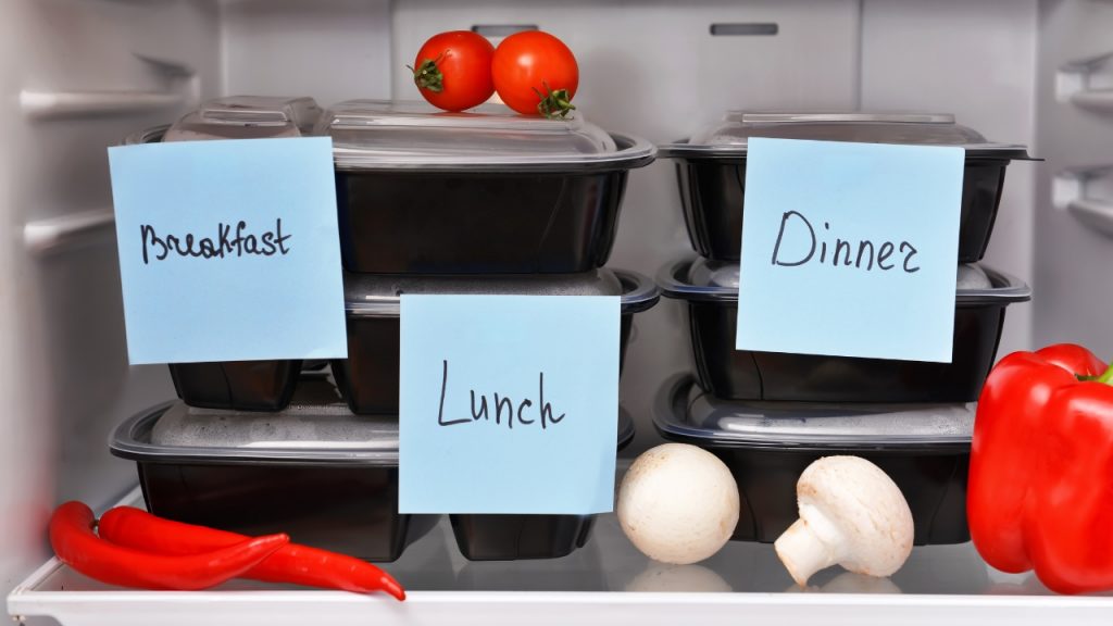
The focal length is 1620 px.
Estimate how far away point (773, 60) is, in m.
0.737
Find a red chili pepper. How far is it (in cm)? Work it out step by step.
Location: (267, 570)
Edge pixels: (100, 521), (403, 589)
Span in pixels = sqrt((403 - 100)^2 + (589 - 521)^2) = 311 px
Actual span ≈ 11.1 cm
Depth = focal length * actual span / span in pixels = 1620 * 11.1 / 311 = 57.8 cm
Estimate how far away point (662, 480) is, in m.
0.594
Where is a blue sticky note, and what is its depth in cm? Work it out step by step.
Location: (228, 251)
Edge pixels: (110, 148), (346, 351)
Span in pixels = sqrt((346 - 110)^2 + (351 - 148)^2) = 311 px
Actual span ≈ 11.3 cm
Depth = focal length * actual span / span in pixels = 1620 * 11.3 / 311 = 58.9 cm
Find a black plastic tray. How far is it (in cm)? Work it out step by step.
Location: (841, 370)
Edge pixels: (695, 353), (995, 353)
Span in pixels = 995 - 695 = 300 px
Actual span ≈ 11.6 cm
Depth = focal length * actual span / span in pixels = 1620 * 11.6 / 300 = 62.6 cm
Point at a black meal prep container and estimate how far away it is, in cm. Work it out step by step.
Location: (729, 168)
Edge pixels: (679, 175), (1026, 159)
Span in pixels = sqrt((1026 - 679)^2 + (175 - 159)^2) = 347 px
Actual span ≈ 13.6 cm
Depth = focal length * actual span / span in pixels = 1620 * 13.6 / 347 = 63.5 cm
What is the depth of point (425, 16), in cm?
73.6
